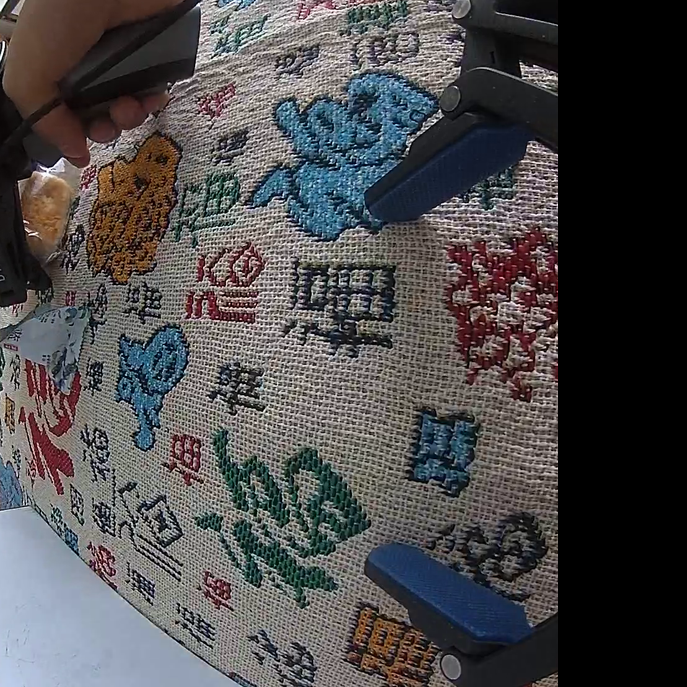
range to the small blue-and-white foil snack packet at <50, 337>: 19 centimetres
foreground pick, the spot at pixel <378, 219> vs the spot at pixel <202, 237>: The spot at pixel <378, 219>
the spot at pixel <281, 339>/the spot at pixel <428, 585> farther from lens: The spot at pixel <281, 339>
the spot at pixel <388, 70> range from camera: 12 centimetres
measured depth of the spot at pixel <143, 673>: 12 centimetres
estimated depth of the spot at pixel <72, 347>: 21 centimetres
